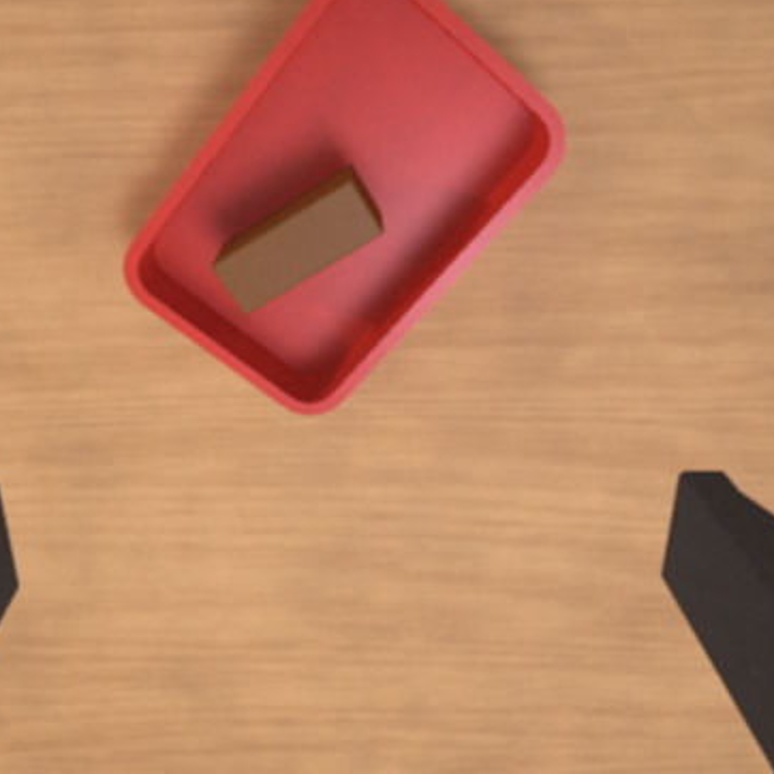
Q: Up or down from the gripper's aim in the wrist cam: how far to the surface at x=197, y=757?
A: The vertical component of the surface at x=197, y=757's offset from the gripper axis, in the wrist image, is 35 centimetres down.
Q: Do you know how far the fingertips are from the block located at x=298, y=240?
A: The block located at x=298, y=240 sits 22 centimetres from the gripper's fingertips.
Q: Identify whether the end effector should move up or down in the wrist image to point at the tray located at x=405, y=152.
A: In the gripper's camera frame, the direction toward the tray located at x=405, y=152 is up.
Q: Depth reading at the tray located at x=405, y=152?
A: The z-distance from the camera to the tray located at x=405, y=152 is 35 centimetres.
Q: What's the along-axis gap between the gripper tips and the surface at x=197, y=757?
A: Counting only the direction the gripper points, the surface at x=197, y=757 is ahead of the jaw tips by 26 centimetres.
Q: What is the projected distance from the fingertips to the surface at x=706, y=358 along the approach direction?
A: Along the gripper's pointing direction, the surface at x=706, y=358 lies ahead of the fingertips by 26 centimetres.
